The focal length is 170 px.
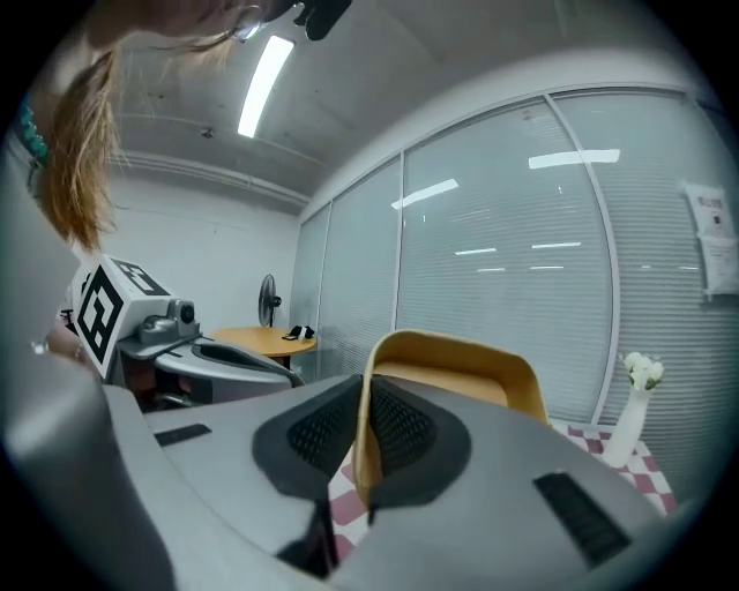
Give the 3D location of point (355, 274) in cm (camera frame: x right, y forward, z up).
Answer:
(-12.4, 143.9, 14.7)

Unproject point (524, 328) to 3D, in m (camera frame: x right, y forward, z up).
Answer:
(0.625, 0.558, -0.148)

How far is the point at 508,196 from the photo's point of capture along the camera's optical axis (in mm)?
625

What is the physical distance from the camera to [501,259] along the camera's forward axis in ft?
2.147

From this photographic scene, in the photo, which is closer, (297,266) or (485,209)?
(485,209)

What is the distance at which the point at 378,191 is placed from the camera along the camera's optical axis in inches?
52.24

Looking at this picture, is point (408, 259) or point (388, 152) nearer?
point (408, 259)

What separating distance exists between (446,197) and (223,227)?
299.1 cm

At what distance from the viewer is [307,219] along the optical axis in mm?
2522

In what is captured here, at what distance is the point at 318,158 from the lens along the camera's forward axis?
2296mm

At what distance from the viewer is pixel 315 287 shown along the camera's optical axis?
1.978m

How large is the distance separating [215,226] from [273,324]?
5.930 feet

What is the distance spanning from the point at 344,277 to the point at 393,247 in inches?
22.94

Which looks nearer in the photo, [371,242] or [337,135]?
[371,242]

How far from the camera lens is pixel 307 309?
2.096 metres

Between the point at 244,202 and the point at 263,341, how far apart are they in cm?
238.8

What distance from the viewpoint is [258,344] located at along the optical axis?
1.216 meters

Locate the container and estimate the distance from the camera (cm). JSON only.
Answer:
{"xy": [462, 373], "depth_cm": 13.7}
